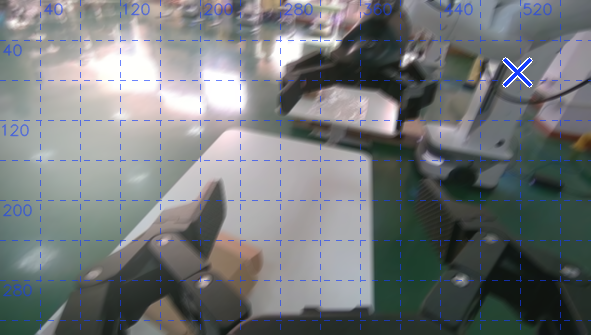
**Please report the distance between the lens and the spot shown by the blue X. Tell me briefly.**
30.7 in or so.

